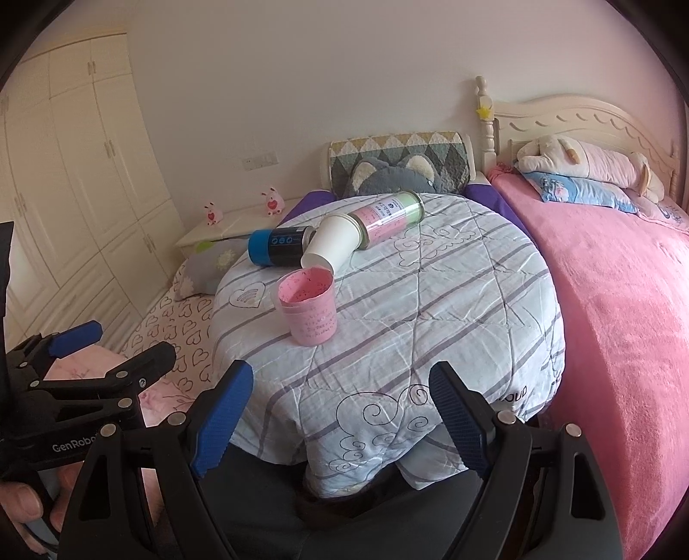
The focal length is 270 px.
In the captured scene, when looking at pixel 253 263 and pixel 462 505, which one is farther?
pixel 253 263

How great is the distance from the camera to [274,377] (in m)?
0.277

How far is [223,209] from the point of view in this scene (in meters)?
1.761

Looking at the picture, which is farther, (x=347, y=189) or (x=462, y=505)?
(x=347, y=189)

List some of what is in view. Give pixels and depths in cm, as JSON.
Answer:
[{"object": "white paper cup", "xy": [330, 246], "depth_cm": 37.4}]

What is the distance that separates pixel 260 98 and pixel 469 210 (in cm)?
140.5

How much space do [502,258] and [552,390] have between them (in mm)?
205

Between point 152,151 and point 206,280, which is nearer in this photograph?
point 206,280

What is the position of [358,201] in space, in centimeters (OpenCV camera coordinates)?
(4.8, -23.1, 62.5)

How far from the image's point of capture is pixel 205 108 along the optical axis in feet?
4.138

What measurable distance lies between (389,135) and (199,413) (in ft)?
4.634

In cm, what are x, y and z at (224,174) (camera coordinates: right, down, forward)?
(-79.4, -83.5, 157.5)

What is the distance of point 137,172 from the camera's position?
141.8 cm

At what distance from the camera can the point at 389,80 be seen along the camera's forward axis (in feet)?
3.259

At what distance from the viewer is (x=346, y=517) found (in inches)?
12.44

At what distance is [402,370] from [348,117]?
1.387m

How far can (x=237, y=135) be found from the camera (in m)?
1.372

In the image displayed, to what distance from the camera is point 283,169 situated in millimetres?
1473
